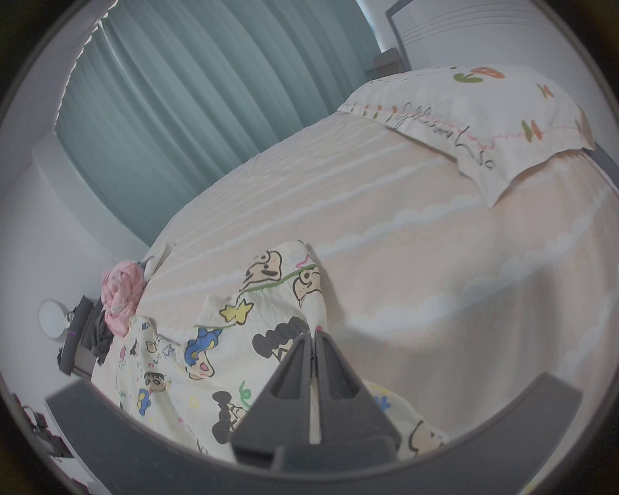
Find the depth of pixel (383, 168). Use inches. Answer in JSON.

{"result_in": 7.8}

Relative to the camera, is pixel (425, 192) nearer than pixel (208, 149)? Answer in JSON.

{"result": true}

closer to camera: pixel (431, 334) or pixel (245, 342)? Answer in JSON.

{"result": "pixel (431, 334)"}

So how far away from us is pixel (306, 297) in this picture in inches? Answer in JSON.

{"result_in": 4.3}

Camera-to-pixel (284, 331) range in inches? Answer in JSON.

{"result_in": 3.9}

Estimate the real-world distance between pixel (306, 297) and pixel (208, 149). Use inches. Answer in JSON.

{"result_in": 58.6}

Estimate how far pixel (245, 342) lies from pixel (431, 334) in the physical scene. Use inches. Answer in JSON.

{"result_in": 4.6}

